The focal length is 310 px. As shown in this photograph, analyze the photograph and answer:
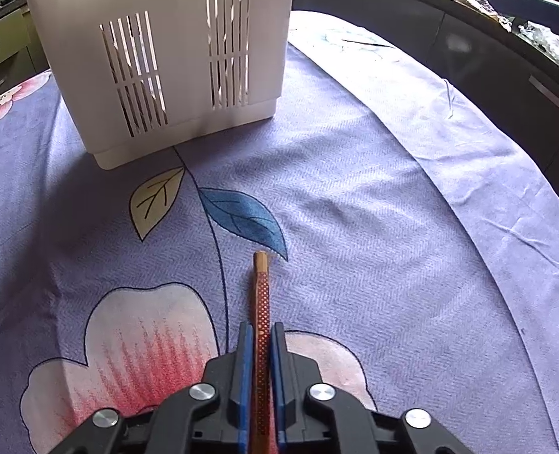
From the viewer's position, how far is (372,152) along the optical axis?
8.05 inches

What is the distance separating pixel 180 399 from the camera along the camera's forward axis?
0.07 metres

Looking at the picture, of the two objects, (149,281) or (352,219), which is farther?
(352,219)

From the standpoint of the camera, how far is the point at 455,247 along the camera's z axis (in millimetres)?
165

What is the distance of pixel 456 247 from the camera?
16.5 cm

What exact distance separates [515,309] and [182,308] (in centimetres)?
19.1

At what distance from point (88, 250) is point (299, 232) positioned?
0.11 m

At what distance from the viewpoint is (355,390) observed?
4.57 inches

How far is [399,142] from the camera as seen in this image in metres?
0.21

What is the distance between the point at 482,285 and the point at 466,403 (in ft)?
0.23

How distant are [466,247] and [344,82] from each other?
181 millimetres

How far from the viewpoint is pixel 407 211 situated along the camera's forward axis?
176 millimetres

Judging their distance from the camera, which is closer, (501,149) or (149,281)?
(149,281)

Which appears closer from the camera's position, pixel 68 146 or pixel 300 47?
pixel 68 146

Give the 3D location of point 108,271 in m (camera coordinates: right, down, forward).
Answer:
(-0.086, 0.021, 0.137)

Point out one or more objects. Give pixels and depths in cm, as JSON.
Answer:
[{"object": "purple-clothed tabletop", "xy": [412, 228], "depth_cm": 16.9}, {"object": "patterned chopstick", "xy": [261, 288], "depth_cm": 13.4}, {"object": "white utensil holder", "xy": [172, 53], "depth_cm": 13.7}]

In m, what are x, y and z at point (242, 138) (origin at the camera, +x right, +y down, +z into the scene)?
(-0.024, -0.060, 0.199)

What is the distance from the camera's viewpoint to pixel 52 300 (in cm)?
12.3
